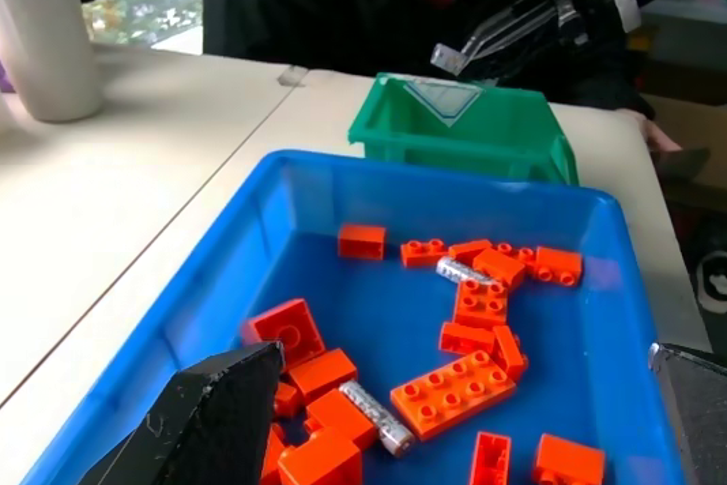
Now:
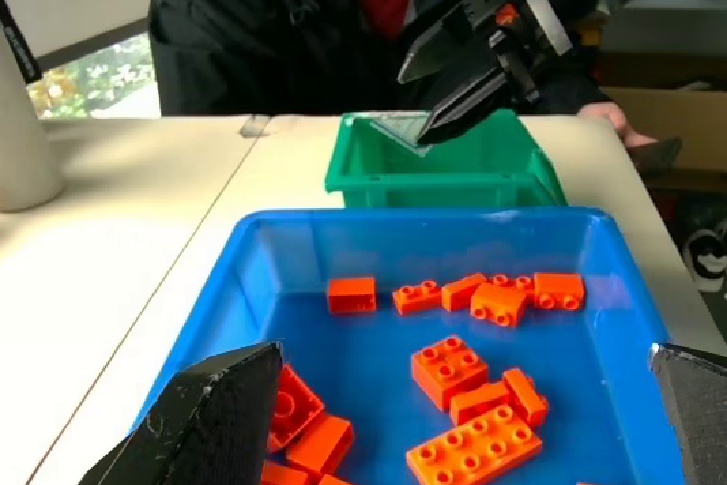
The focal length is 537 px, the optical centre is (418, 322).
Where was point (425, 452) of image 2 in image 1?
[409, 390]
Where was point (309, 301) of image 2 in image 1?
[321, 242]
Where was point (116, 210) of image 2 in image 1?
[150, 135]
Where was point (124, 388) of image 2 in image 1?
[138, 295]
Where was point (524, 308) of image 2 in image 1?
[523, 277]
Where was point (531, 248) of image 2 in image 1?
[538, 222]
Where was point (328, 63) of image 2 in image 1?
[373, 26]
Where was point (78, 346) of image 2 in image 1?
[100, 252]
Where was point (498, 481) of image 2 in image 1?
[473, 420]
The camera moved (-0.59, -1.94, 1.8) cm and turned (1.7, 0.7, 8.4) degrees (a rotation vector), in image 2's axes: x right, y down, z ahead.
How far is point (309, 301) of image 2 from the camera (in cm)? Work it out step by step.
In image 1: (321, 242)
Lens distortion: small
With the camera's turn undone = (321, 242) rotated by (-1.7, -0.7, -8.4) degrees = (305, 273)
Shift in y = 273 - 301 = -28 px
Pixels from centre = 273 - 322 = -49 px
Depth = (focal length * move down - pixels from centre * move ahead) / shift = (537 * (-1.94) - (-49) * 1.8) / (-28) = (-1041.78 - (-88.2)) / (-28) = -953.58 / (-28) = 34.1 cm
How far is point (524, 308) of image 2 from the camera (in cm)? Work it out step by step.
In image 1: (523, 277)
Lens distortion: small
With the camera's turn undone = (523, 277) rotated by (-1.7, -0.7, -8.4) degrees = (509, 279)
Shift in y = 279 - 308 = -29 px
Pixels from centre = 279 - 322 = -43 px
Depth = (focal length * move down - pixels from centre * move ahead) / shift = (537 * (-1.94) - (-43) * 1.8) / (-29) = (-1041.78 - (-77.4)) / (-29) = -964.38 / (-29) = 33.3 cm
